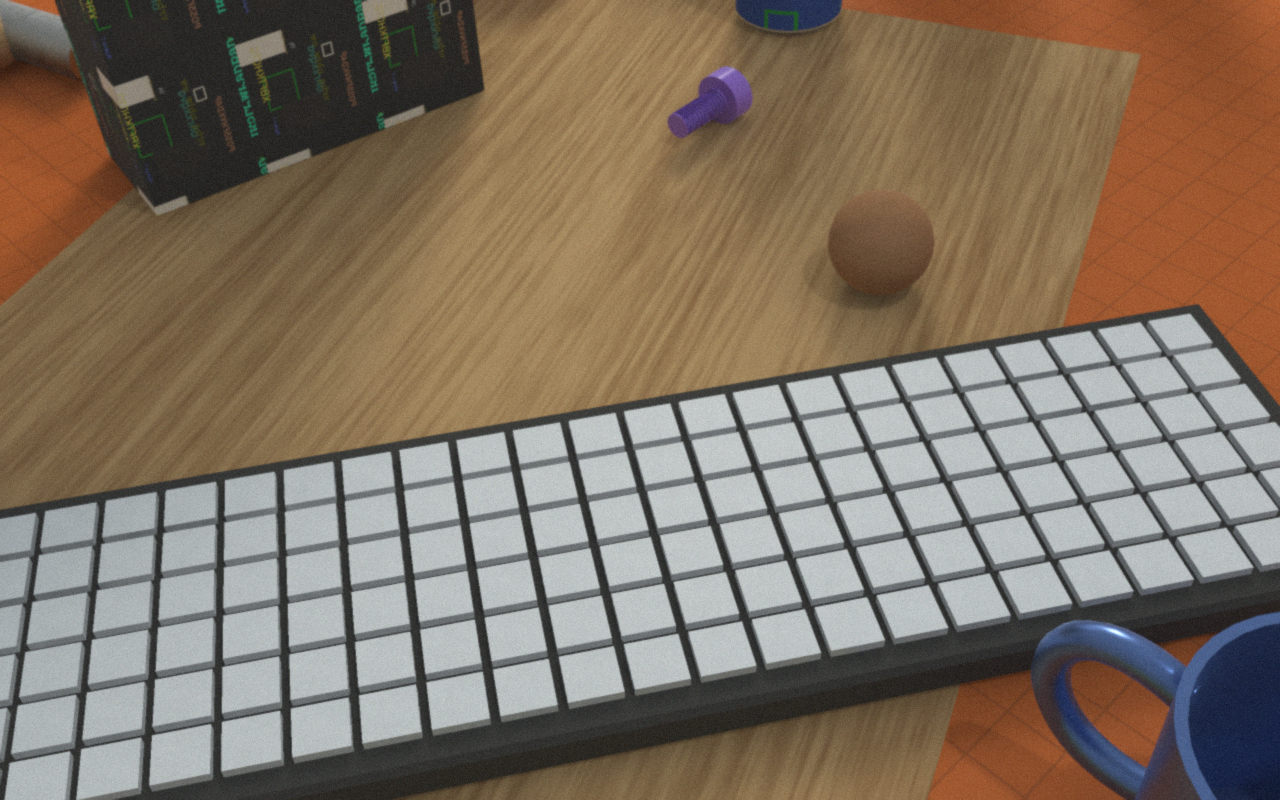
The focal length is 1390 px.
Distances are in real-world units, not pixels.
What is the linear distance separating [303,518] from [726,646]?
0.466 ft

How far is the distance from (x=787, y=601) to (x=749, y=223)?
211 mm

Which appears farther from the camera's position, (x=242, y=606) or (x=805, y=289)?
(x=805, y=289)

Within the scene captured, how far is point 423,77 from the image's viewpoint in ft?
2.082

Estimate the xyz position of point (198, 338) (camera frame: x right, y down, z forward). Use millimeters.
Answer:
(-169, -24, 535)

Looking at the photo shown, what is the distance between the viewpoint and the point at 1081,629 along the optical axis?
1.123ft

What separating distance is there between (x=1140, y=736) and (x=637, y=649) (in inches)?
5.66

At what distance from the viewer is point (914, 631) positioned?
40.0 centimetres

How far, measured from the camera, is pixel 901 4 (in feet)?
2.317

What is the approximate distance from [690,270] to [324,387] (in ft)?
0.491

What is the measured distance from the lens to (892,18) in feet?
2.280

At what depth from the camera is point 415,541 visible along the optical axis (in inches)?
17.04

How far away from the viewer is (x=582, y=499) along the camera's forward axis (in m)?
0.447

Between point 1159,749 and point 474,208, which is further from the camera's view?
point 474,208

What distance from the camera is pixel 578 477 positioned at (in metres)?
0.454

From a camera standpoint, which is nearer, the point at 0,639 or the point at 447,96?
the point at 0,639

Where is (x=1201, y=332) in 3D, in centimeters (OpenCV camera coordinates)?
(19.7, -2.4, 48.9)
